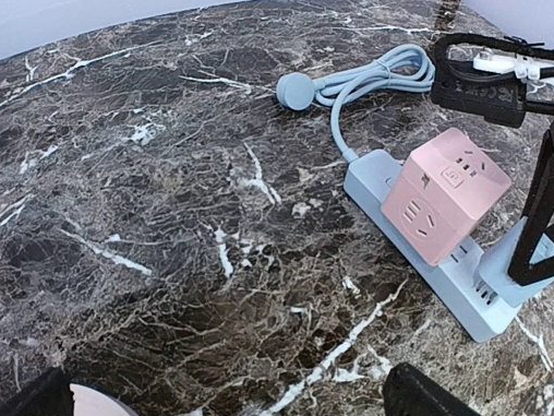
Q: If the image gets a direction arrow showing which way the gripper must move to reach the pale blue power strip, does it point left or right?
A: right
Q: If the pink cube plug were moved farther out on its current side of the gripper, which way would it go in the image, left or right?
A: right
Q: If the goal is to get the pale blue power strip nearer the photo's vertical midline, should I tap its right or left side?
A: right
